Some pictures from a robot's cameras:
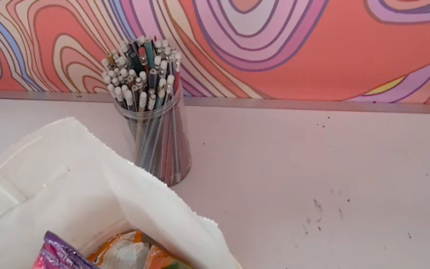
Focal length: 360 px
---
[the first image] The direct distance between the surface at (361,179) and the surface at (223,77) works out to 0.245 meters.
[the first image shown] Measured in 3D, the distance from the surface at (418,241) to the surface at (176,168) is 0.296 meters.
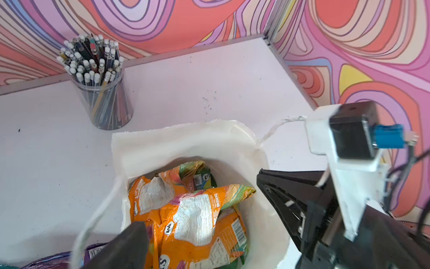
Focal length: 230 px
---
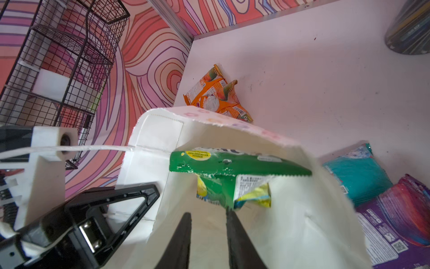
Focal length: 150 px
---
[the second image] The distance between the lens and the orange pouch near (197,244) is 0.313 meters.
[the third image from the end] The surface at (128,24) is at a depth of 0.550 meters.
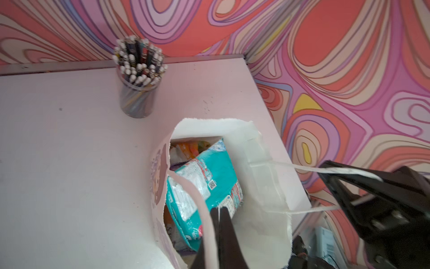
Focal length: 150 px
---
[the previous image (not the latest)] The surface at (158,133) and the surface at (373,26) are 0.459 meters apart.
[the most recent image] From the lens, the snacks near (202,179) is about 0.233 meters away.
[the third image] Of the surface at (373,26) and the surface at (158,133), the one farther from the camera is the surface at (373,26).
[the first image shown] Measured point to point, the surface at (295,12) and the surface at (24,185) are 0.419 meters apart.
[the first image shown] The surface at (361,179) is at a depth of 0.512 meters.
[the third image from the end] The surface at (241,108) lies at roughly 0.631 meters from the camera.
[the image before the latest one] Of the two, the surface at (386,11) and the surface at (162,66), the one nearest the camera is the surface at (386,11).
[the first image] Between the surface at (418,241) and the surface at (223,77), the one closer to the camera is the surface at (418,241).
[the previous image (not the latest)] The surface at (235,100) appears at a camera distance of 0.419 meters.
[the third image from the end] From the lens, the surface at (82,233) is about 0.467 meters away.
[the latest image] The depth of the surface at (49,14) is 0.294 meters.
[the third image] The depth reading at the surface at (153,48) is 0.568 meters.
